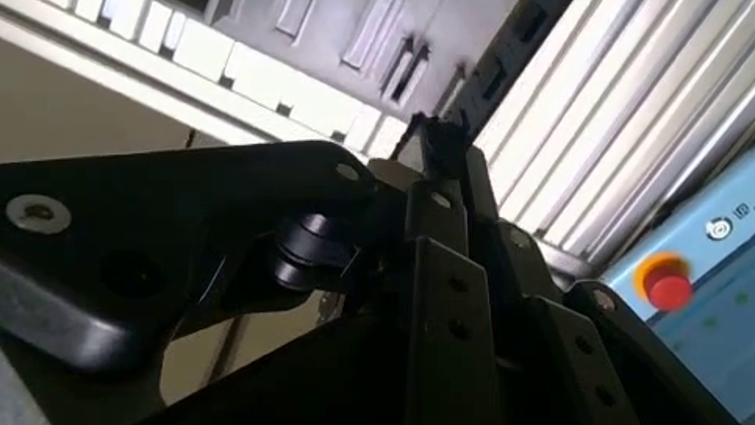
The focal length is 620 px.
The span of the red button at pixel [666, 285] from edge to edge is 2.7cm.
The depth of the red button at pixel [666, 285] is 39.5cm.
